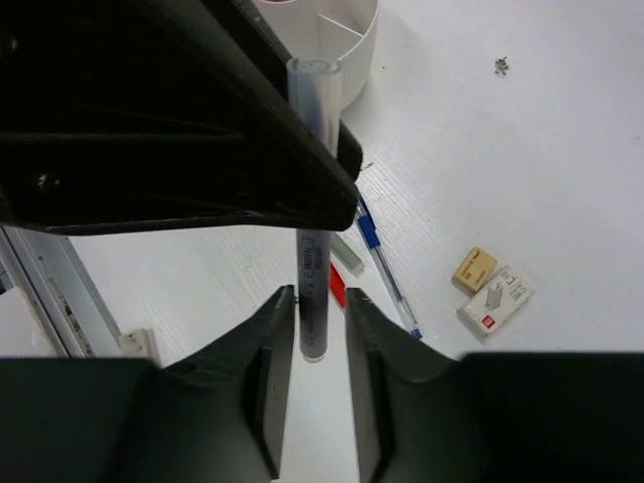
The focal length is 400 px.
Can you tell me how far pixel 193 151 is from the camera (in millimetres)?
90

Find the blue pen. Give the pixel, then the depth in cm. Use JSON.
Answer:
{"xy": [386, 273], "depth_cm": 33.3}

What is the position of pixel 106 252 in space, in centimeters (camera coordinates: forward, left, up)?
(35.8, 19.3, -1.1)

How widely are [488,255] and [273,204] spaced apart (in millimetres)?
272

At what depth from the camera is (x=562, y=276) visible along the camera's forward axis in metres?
0.33

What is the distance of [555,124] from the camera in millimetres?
367

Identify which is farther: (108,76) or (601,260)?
(601,260)

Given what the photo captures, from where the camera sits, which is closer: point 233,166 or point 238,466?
point 238,466

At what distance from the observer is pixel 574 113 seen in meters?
0.37

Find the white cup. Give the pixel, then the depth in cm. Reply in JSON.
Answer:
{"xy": [353, 49], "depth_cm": 29.0}

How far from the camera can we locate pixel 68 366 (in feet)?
0.11

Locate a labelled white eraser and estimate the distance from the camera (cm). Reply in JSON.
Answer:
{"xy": [497, 300], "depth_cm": 31.3}

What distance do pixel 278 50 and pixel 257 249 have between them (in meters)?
0.26

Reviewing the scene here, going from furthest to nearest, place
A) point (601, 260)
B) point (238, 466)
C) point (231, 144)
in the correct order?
1. point (601, 260)
2. point (231, 144)
3. point (238, 466)

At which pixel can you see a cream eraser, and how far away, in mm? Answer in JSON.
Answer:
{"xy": [473, 271], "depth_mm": 323}

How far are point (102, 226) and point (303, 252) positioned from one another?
58 mm

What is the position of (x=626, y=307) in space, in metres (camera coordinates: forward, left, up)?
(0.319, -0.251, -0.055)

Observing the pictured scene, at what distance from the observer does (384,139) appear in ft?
1.22

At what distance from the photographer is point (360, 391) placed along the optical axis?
3.54 inches

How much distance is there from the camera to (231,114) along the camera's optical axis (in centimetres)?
8.6

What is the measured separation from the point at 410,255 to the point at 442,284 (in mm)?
36
